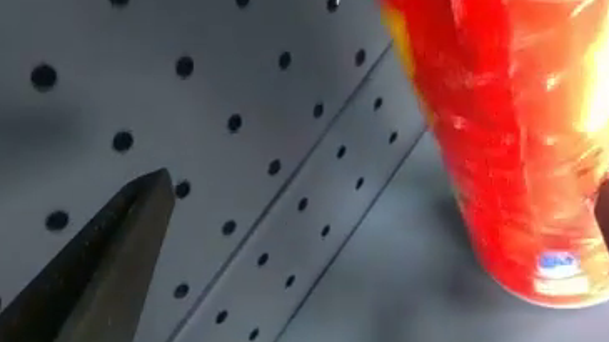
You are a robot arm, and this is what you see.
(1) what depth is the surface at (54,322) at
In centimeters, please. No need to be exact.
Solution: 9
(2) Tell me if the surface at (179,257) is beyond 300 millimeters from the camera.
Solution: no
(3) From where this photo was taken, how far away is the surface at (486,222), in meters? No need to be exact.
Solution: 0.16
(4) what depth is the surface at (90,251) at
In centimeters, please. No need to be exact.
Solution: 10
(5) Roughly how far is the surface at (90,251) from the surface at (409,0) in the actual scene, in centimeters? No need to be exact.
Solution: 7
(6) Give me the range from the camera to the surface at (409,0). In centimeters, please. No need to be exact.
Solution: 11
